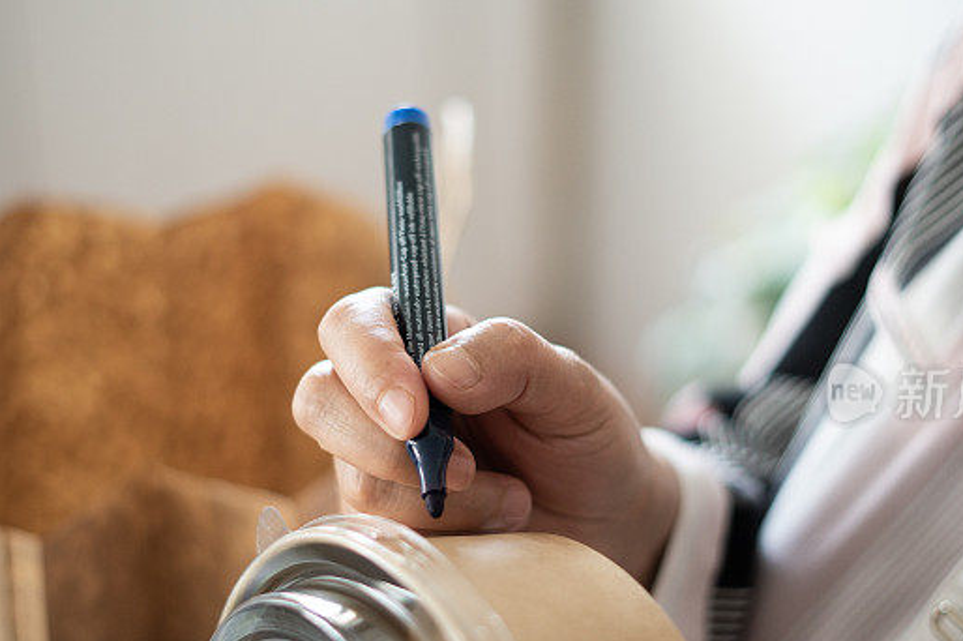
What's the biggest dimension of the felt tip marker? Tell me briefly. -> The true length of the felt tip marker, not its pixel size, is 11.6 cm.
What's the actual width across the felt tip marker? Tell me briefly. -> Edge to edge, the felt tip marker spans 1.3 cm.
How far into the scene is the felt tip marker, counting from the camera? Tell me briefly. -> The distance from the camera to the felt tip marker is 38.4 cm.
